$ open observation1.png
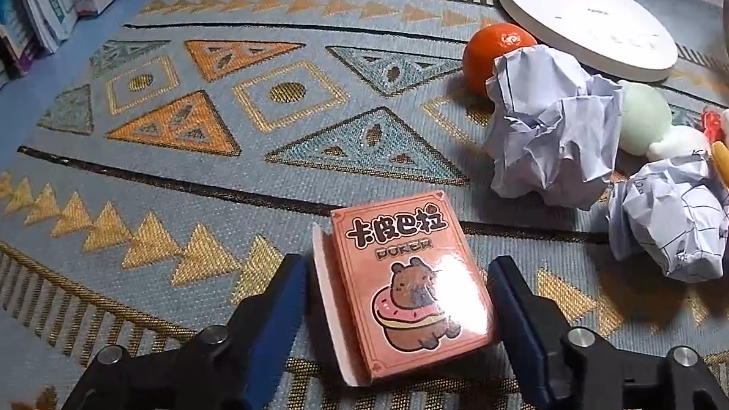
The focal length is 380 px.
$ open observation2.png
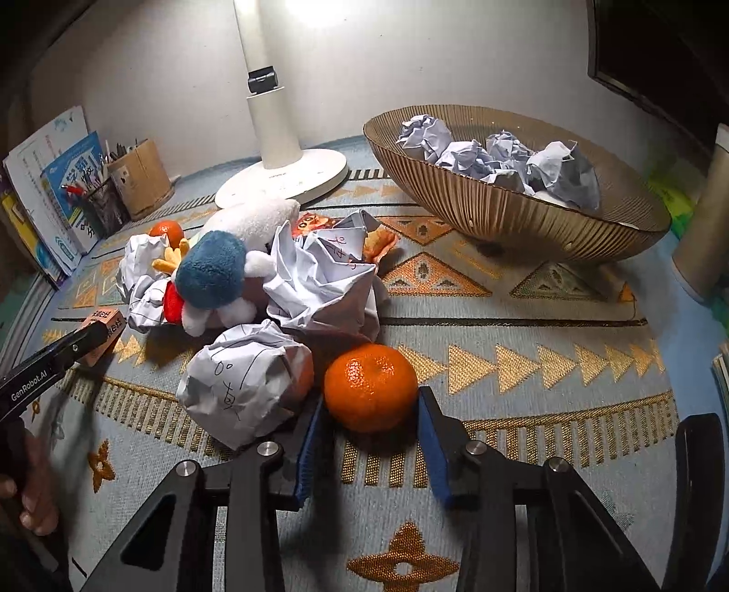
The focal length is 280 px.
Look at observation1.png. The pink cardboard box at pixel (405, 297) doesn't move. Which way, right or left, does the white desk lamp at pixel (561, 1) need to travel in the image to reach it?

left

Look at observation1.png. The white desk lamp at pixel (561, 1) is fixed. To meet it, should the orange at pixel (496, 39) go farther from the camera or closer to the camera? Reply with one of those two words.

farther

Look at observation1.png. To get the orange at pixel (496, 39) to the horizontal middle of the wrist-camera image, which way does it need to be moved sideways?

left

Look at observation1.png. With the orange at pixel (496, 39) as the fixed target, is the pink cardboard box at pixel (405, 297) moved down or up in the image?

up

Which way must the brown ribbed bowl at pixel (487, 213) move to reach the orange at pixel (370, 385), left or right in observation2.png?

left

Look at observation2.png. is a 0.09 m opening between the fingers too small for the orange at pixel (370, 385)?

no

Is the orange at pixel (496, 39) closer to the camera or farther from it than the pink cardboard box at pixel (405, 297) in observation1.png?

farther

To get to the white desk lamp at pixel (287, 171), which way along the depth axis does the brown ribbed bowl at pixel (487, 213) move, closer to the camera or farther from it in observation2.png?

farther

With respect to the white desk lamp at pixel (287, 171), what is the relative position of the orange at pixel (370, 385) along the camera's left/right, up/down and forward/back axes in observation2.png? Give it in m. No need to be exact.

right: 0.09, then down: 0.20, then back: 0.18

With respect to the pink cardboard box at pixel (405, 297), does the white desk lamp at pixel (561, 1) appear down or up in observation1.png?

up

